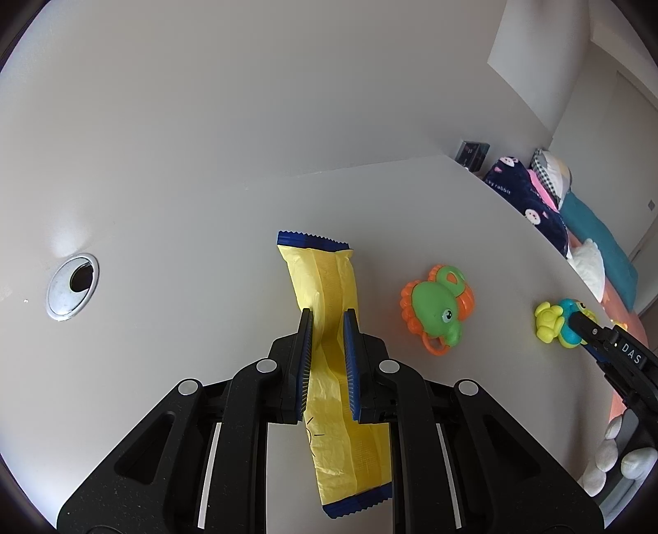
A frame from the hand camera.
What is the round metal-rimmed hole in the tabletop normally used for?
It is normally used for passing cables through the tabletop.

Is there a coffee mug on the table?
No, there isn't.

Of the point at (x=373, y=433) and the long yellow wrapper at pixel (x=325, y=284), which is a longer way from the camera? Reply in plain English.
The long yellow wrapper at pixel (x=325, y=284) is further.

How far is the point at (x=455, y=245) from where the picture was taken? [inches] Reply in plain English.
9.6 inches or so.

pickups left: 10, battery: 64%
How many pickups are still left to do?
There are 10 pickups left to do.

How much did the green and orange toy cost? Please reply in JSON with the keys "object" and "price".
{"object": "green and orange toy", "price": "can't tell from the photo"}

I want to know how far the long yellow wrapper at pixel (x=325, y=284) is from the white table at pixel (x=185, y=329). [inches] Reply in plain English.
Roughly 3.6 inches.

